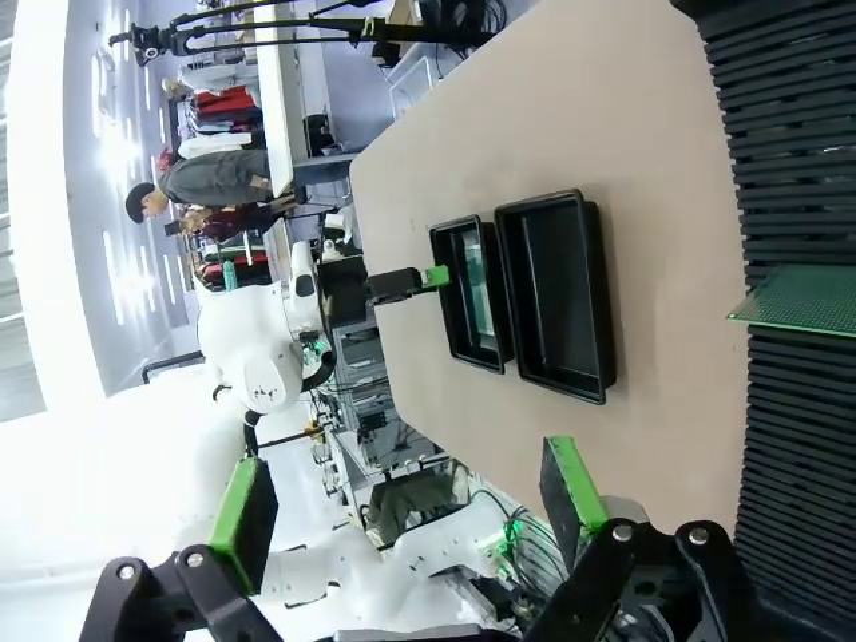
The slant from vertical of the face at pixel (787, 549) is 88 degrees.
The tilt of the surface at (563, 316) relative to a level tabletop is 2 degrees.
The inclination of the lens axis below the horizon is 22 degrees.
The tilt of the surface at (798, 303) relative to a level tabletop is 78 degrees.
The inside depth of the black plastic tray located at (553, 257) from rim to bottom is 2.8 centimeters.
